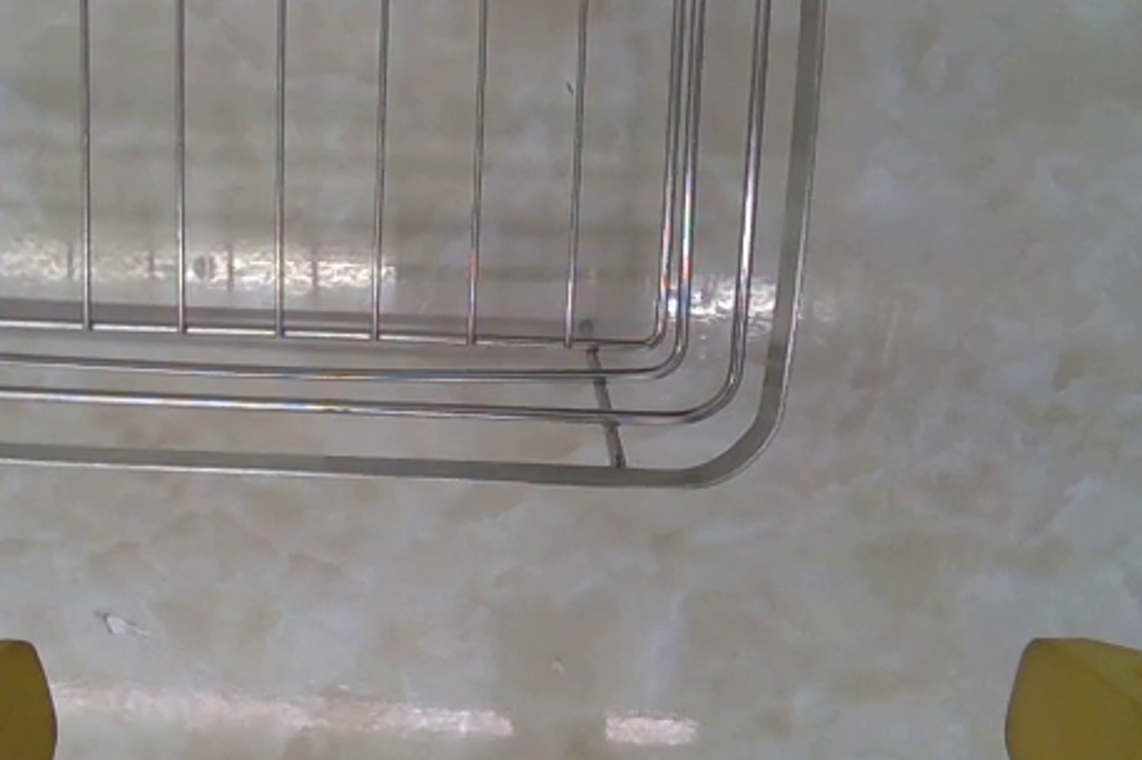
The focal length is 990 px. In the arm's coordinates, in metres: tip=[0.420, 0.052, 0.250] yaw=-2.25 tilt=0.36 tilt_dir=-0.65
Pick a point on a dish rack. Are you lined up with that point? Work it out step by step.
Dish rack: pixel (195, 133)
Where the gripper would land: (533, 361)
Gap right in the image: about -0.110 m
Gap up in the image: about 0.076 m
Image right, in the arm's axes = (cos(yaw), sin(yaw)) = (cos(-2.25), sin(-2.25)) = (-0.628, -0.778)
Image up, in the arm's axes = (-sin(yaw), cos(yaw)) = (0.778, -0.628)
Move = gap right * image right + gap up * image up = -0.110 * (-0.628, -0.778) + 0.076 * (0.778, -0.628) = (0.128, 0.038) m
Goal = tip + move = (0.420, 0.052) + (0.128, 0.038) = (0.548, 0.090) m
Distance to move = sqrt(0.128^2 + 0.038^2) = 0.134 m
Lined up (within 0.02 m)? 0.134 >= 0.02, so no
